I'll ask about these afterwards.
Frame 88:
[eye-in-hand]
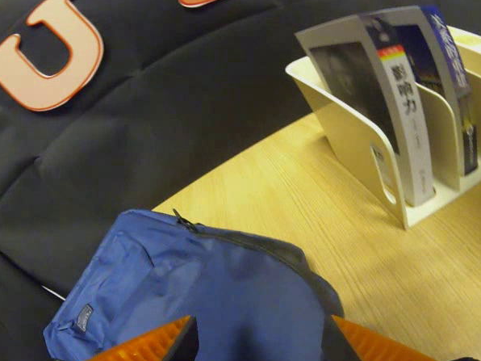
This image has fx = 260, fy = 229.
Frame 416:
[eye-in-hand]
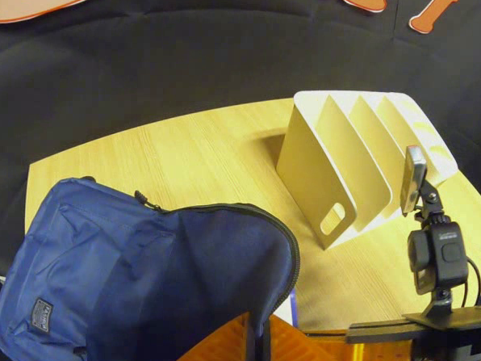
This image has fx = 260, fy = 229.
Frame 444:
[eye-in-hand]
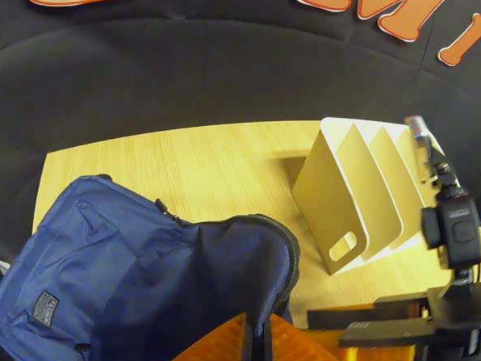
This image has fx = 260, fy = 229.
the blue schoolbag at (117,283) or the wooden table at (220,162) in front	The blue schoolbag.
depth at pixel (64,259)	26.6 cm.
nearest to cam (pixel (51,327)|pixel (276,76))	Pixel (51,327).
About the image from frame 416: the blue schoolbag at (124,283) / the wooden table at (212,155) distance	36.0 cm.
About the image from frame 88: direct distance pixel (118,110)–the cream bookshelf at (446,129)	59.1 cm.
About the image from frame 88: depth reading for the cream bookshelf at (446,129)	19.7 cm.
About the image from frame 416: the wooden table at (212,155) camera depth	55.7 cm.
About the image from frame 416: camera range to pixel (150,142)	56.5 cm.
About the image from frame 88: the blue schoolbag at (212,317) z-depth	21.5 cm.
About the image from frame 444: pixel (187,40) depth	39.8 cm.
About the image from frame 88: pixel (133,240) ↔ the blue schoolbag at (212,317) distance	21.2 cm.
